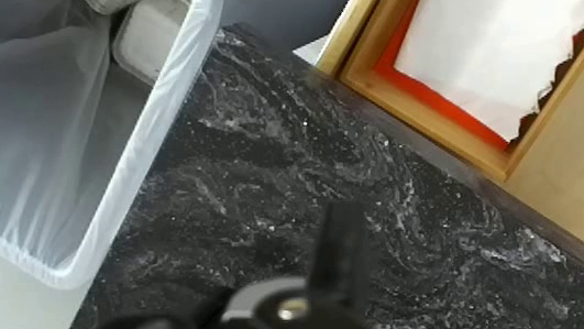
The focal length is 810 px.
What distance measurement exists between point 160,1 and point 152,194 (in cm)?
66.2

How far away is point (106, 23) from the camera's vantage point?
1.22 m

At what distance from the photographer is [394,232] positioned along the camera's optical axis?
55.0 centimetres

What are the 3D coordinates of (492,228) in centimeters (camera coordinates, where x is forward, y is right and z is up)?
(52.4, 13.3, -4.3)

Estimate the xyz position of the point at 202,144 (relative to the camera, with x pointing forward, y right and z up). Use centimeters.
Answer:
(58.2, -6.0, 1.4)

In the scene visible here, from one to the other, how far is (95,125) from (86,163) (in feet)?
0.26

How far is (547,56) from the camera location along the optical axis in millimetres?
612

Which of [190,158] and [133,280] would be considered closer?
[190,158]

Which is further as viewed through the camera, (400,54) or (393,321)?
(400,54)

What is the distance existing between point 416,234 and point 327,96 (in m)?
0.11

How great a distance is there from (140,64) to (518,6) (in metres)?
0.73

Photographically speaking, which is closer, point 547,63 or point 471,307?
point 471,307

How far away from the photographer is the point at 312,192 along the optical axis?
564mm

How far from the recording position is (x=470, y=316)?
0.55 meters

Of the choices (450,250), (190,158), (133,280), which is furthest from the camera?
(133,280)

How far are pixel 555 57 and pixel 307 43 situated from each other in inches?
23.13

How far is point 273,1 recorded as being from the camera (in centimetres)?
93.5

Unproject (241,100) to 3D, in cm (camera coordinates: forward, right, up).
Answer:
(56.3, -3.3, 4.4)

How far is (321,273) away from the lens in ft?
0.43

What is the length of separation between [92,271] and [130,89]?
1.345ft

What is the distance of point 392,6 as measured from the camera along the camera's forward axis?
0.62 metres

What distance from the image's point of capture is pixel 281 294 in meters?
0.12

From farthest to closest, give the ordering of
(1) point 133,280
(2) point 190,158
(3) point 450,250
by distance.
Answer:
(1) point 133,280 → (2) point 190,158 → (3) point 450,250
